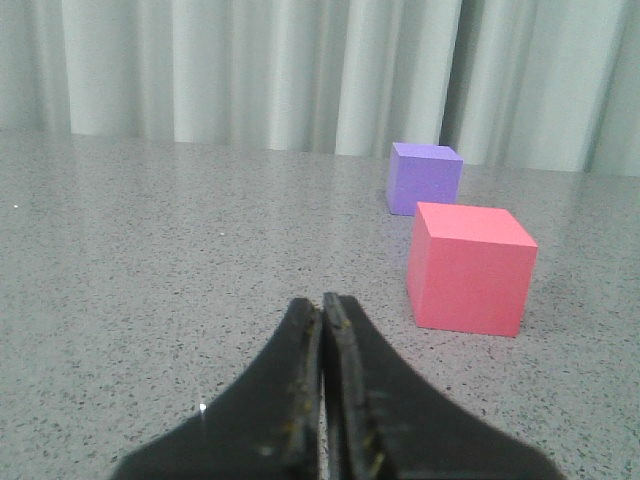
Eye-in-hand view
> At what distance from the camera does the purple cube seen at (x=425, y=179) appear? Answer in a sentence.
The distance from the camera to the purple cube seen at (x=425, y=179) comes out to 471 mm.
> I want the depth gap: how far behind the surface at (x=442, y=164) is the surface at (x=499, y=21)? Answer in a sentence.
Along the optical axis, the surface at (x=499, y=21) lies beyond the surface at (x=442, y=164) by 178 mm.
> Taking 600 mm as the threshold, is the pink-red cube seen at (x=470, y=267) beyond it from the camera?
no
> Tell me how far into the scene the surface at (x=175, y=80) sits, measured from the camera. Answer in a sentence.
Measured from the camera, the surface at (x=175, y=80) is 665 mm away.
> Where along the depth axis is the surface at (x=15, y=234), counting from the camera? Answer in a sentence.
The depth of the surface at (x=15, y=234) is 377 mm.
